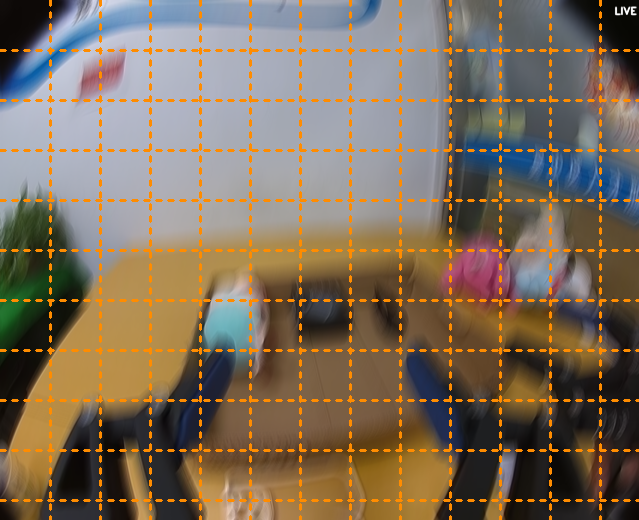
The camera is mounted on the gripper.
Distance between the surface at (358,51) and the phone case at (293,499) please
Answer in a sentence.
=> Between the surface at (358,51) and the phone case at (293,499), the distance is 1199 millimeters.
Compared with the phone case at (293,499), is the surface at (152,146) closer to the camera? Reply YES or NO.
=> NO
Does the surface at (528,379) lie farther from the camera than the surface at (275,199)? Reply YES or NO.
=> NO
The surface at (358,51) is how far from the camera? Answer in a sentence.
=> Relative to the camera, the surface at (358,51) sits at a depth of 766 millimeters.
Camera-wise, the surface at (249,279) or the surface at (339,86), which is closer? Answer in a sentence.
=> Comparing the surface at (249,279) and the surface at (339,86), the smaller distance from the camera belongs to the surface at (249,279).
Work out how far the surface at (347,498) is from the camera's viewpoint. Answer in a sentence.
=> The camera's distance to the surface at (347,498) comes out to 202 millimeters.
